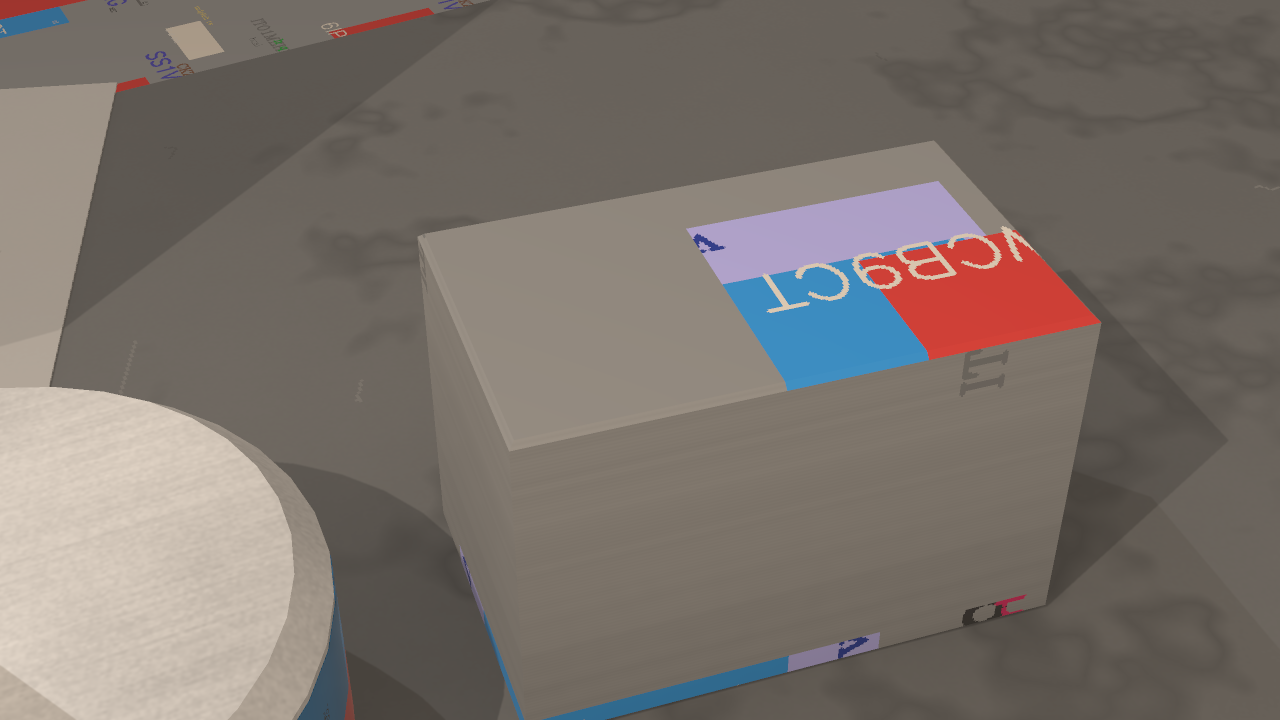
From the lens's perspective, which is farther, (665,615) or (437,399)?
(437,399)

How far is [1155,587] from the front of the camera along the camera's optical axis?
9.70 inches

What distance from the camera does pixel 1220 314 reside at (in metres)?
0.297

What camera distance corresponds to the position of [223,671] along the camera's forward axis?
0.614 feet

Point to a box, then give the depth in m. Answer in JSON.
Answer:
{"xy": [749, 425], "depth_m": 0.204}

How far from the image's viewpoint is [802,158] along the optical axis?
337mm

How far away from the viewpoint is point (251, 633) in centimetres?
19.1

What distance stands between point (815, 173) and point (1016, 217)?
0.308 feet

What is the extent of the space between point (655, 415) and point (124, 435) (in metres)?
0.068

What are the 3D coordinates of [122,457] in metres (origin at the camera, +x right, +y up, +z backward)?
(-0.063, -0.012, -0.214)

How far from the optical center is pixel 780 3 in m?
0.389

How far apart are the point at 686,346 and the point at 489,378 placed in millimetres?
24

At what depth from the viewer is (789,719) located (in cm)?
22.8

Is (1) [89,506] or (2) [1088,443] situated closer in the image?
(1) [89,506]

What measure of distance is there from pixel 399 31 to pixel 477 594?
0.573 ft

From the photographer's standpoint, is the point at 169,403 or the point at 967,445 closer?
the point at 967,445

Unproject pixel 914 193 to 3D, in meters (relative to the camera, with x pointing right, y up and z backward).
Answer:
(0.037, 0.022, -0.234)

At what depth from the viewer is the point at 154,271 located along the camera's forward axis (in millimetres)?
308
